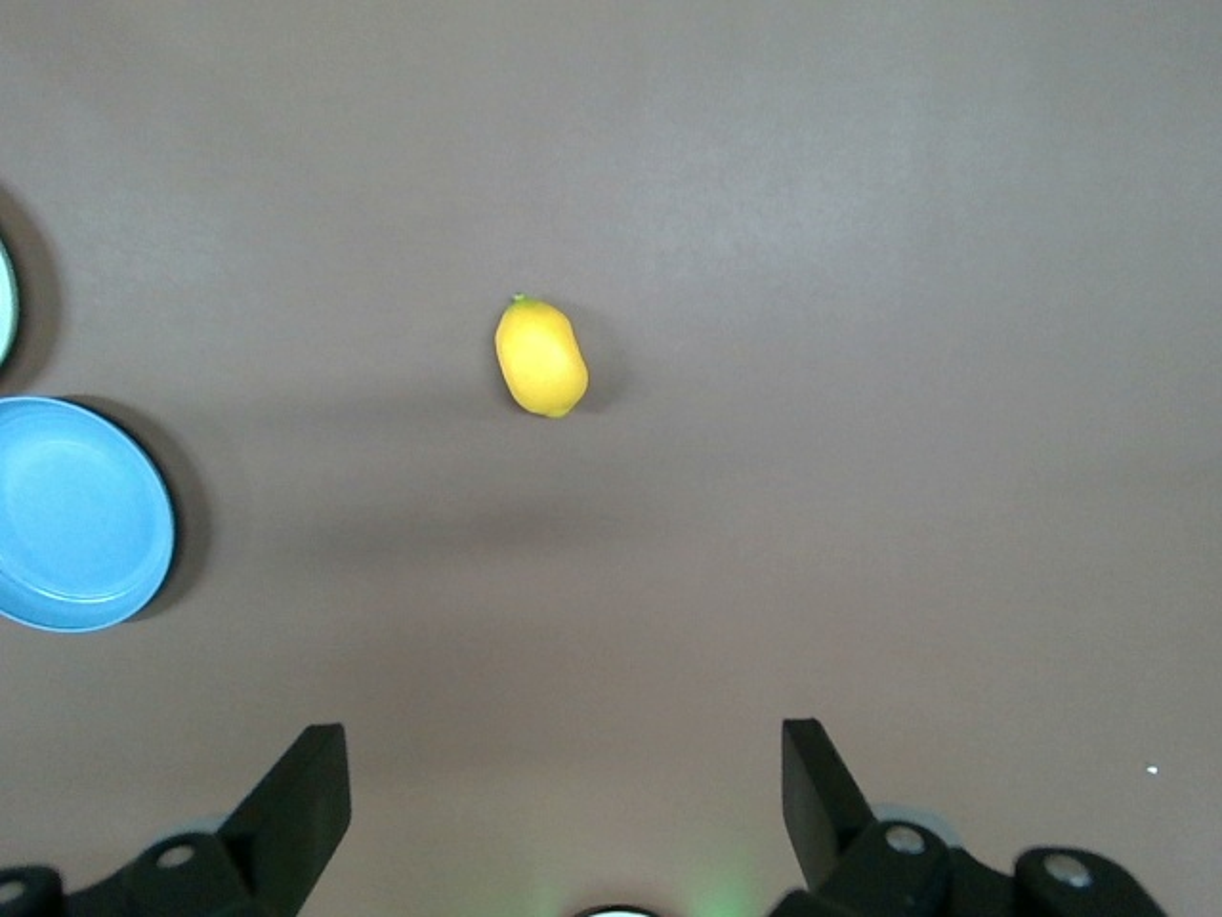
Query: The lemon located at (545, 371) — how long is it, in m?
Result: 0.092 metres.
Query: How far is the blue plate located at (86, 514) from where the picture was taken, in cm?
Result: 59.9 centimetres.
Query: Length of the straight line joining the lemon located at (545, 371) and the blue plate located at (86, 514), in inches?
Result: 16.0 inches.
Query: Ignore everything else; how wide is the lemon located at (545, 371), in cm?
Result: 5.6 centimetres.
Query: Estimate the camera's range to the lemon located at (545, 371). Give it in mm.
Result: 519 millimetres.
